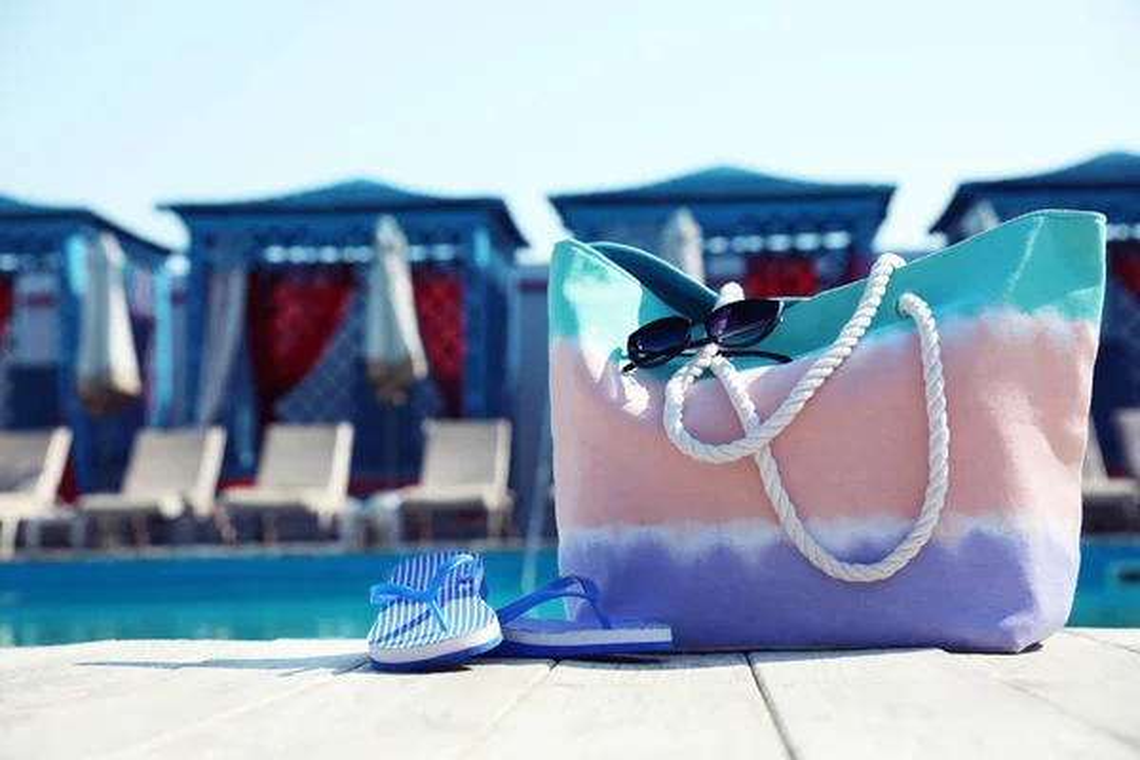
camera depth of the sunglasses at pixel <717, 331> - 163.9 centimeters
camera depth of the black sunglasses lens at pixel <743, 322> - 164.3 centimeters
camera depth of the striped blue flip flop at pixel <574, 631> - 156.0 centimeters
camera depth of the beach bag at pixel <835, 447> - 155.5 centimeters
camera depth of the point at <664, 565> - 160.4 centimeters
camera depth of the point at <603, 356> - 164.9 centimeters
